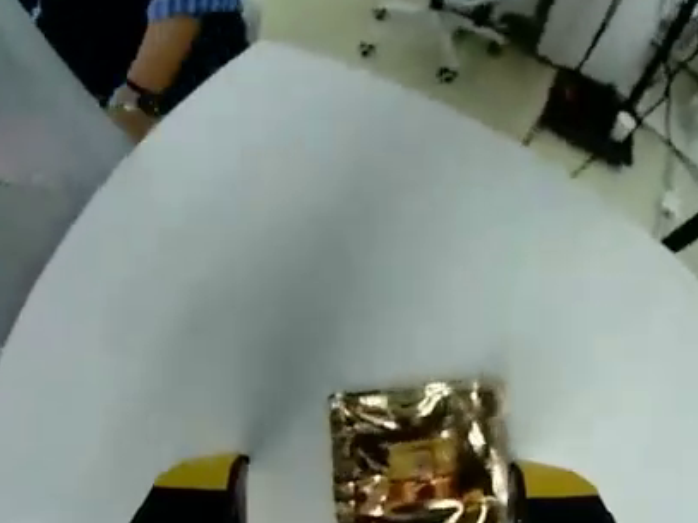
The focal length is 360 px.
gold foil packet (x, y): (421,463)
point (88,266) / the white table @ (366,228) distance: 144 millimeters
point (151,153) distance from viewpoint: 179 millimeters
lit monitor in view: No
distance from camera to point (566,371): 121 millimeters
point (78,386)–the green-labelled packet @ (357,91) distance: No green-labelled packet visible
